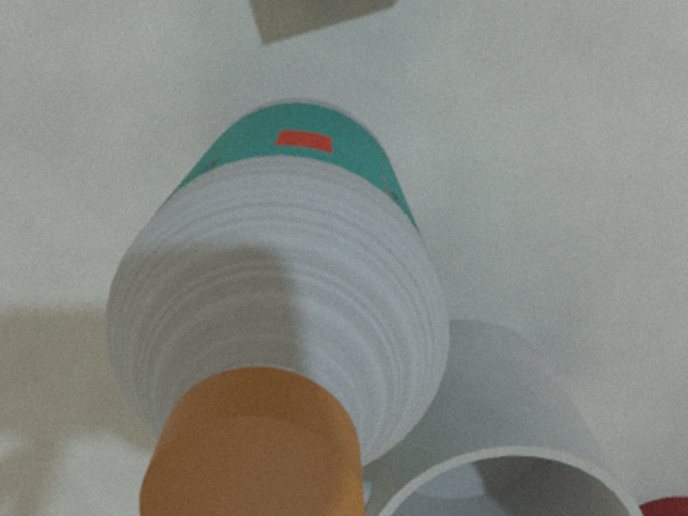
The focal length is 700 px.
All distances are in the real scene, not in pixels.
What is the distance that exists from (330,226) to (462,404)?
0.109 metres

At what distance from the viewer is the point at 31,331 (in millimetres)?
266

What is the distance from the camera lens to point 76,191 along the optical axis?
0.248 metres

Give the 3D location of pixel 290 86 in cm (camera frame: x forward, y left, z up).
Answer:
(23.8, 1.8, 5.8)

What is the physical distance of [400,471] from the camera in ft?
0.660

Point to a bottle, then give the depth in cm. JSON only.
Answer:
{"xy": [274, 298], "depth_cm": 11.2}

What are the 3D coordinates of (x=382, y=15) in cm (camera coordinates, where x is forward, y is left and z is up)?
(23.1, -1.2, 7.9)

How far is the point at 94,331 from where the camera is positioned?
0.873 feet

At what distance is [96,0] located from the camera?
8.93 inches

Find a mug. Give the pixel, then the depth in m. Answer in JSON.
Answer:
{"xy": [499, 505], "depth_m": 0.281}

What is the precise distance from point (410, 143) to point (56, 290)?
0.142 metres

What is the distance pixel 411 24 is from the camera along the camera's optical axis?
0.761 ft

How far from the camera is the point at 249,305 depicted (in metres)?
0.111

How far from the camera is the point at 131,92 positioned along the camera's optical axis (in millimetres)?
237
